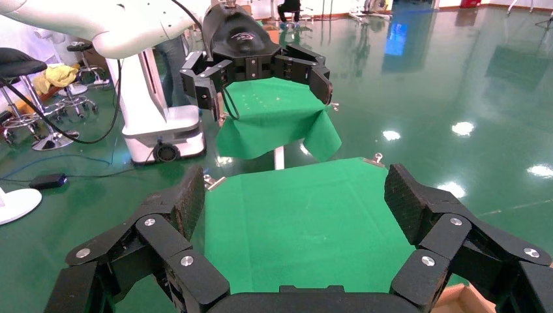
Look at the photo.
**Question:** quick check: point column 436, row 177 or point column 242, row 212 closer to cam?
**Answer:** point column 242, row 212

**Question:** i need the depth for point column 139, row 252
**Answer:** 10 cm

**Question:** I need the actual distance from point column 273, row 285 to point column 422, row 171, not the on-screen one.
**Answer:** 177 cm

**Question:** Can you tell me whether point column 422, row 171 or point column 120, row 141 is closer to the camera?
**Answer:** point column 422, row 171

**Question:** Could you work out the distance between point column 436, row 177 and point column 372, row 106?
**Answer:** 115 cm

**Question:** I'd like the distance from the camera to point column 372, row 106.
**Answer:** 289 cm

**Question:** Find the distance between point column 273, row 285 and the camera.
**Answer:** 61 cm

